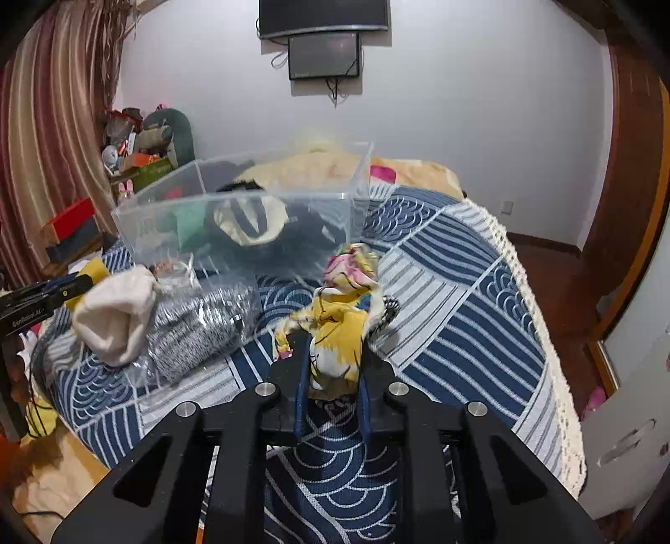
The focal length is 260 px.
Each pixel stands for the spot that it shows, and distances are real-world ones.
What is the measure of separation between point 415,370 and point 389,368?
0.163 ft

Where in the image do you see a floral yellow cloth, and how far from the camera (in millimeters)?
(344,309), 102 millimeters

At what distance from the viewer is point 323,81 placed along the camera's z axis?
1190mm

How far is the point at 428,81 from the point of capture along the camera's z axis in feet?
3.55

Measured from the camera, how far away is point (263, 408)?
7.1 cm

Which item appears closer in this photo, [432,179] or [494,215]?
[432,179]

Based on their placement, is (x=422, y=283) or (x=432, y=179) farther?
(x=432, y=179)

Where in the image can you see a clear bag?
[201, 327]

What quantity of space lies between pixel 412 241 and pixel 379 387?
15.3 centimetres

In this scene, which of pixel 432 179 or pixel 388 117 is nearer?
pixel 432 179

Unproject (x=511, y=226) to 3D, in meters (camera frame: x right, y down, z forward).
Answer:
(1.325, -0.373, 1.518)

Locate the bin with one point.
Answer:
[251, 218]

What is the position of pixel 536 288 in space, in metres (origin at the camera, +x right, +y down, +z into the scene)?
(1.248, 0.061, 1.189)

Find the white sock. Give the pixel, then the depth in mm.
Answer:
[112, 314], 128 mm

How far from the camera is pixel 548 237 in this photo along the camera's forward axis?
1.47m

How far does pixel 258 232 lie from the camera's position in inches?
6.99

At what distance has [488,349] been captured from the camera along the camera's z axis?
0.409 feet

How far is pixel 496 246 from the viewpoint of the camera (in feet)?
0.66

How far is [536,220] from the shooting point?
1427 millimetres

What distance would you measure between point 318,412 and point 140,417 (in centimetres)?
11.4

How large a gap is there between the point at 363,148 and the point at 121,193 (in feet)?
3.71
